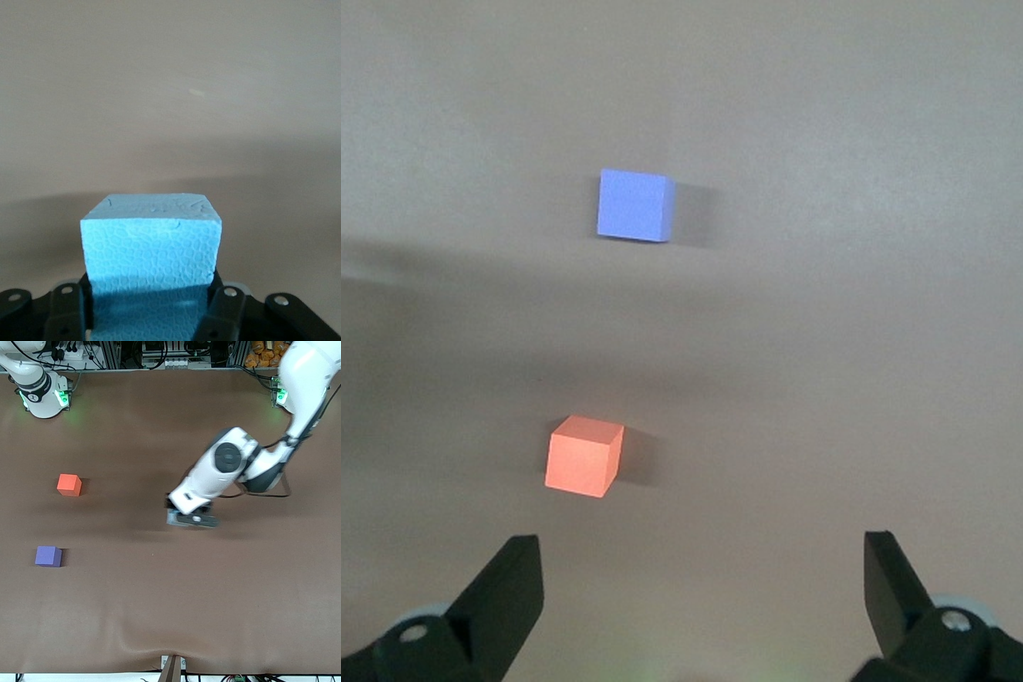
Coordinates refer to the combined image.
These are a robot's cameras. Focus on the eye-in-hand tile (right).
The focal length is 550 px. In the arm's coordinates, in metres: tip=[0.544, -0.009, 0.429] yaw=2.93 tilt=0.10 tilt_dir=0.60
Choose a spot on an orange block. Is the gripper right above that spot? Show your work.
Orange block: at (583, 455)
Where the gripper would land: (752, 323)
Gap right in the image ≈ -0.174 m
Gap up in the image ≈ -0.127 m
Image right, in the arm's axes = (cos(yaw), sin(yaw)) = (cos(2.93), sin(2.93)) = (-0.978, 0.210)
Image up, in the arm's axes = (-sin(yaw), cos(yaw)) = (-0.210, -0.978)
Move = gap right * image right + gap up * image up = -0.174 * (-0.978, 0.210) + (-0.127) * (-0.210, -0.978) = (0.197, 0.088) m
Target = tip + move = (0.544, -0.009) + (0.197, 0.088) = (0.741, 0.079) m
Length of the move = sqrt(0.197^2 + 0.088^2) = 0.216 m
Lined up (within 0.02 m)? 0.216 >= 0.02, so no
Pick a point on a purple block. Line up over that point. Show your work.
Purple block: at (634, 206)
Where the gripper would land: (752, 323)
Gap right in the image ≈ -0.108 m
Gap up in the image ≈ 0.120 m
Image right, in the arm's axes = (cos(yaw), sin(yaw)) = (cos(2.93), sin(2.93)) = (-0.978, 0.210)
Image up, in the arm's axes = (-sin(yaw), cos(yaw)) = (-0.210, -0.978)
Move = gap right * image right + gap up * image up = -0.108 * (-0.978, 0.210) + 0.120 * (-0.210, -0.978) = (0.080, -0.140) m
Target = tip + move = (0.544, -0.009) + (0.080, -0.140) = (0.624, -0.149) m
Length of the move = sqrt(0.080^2 + (-0.140)^2) = 0.161 m
Already lined up (within 0.02 m)? 0.161 >= 0.02, so no
